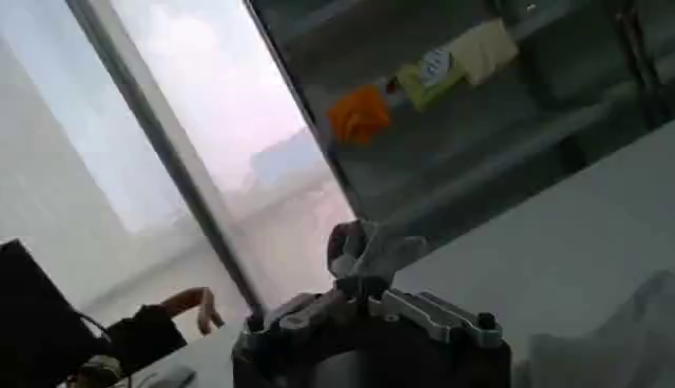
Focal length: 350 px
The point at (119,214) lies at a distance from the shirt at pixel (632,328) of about 1.99 m.
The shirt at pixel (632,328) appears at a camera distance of 0.31 m.
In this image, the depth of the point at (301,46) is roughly 1.26 m.
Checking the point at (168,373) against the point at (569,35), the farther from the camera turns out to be the point at (569,35).
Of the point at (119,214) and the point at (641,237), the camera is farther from the point at (119,214).
